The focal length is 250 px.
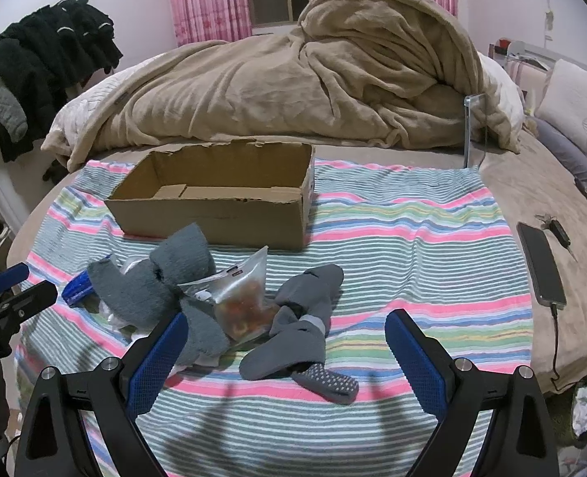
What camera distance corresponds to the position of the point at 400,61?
1.286ft

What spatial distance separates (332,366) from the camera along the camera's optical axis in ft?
0.53

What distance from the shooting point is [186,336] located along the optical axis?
0.10 metres

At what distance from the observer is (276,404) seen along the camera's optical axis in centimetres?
13.7

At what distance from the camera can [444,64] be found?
14.85 inches

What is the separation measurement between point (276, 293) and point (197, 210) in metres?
0.11

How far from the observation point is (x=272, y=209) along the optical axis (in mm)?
222

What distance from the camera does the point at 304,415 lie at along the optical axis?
0.422 feet

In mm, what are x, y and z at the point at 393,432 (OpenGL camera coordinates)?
(62, -117, -112)

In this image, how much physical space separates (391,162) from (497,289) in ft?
1.03

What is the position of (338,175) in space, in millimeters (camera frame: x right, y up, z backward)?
(67, 93, -366)

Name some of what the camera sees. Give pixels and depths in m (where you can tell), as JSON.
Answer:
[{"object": "cable", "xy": [556, 339]}, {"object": "blue tissue pack", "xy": [79, 288], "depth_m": 0.191}, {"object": "rumpled tan blanket", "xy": [290, 72], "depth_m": 0.450}, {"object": "striped towel", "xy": [414, 249], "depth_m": 0.253}]

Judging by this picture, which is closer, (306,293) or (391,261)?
(306,293)

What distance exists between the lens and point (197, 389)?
0.529ft

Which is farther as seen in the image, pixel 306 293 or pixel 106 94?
pixel 106 94

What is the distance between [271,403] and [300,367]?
0.03 metres

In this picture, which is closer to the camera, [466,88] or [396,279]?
[396,279]

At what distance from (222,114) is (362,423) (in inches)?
22.59
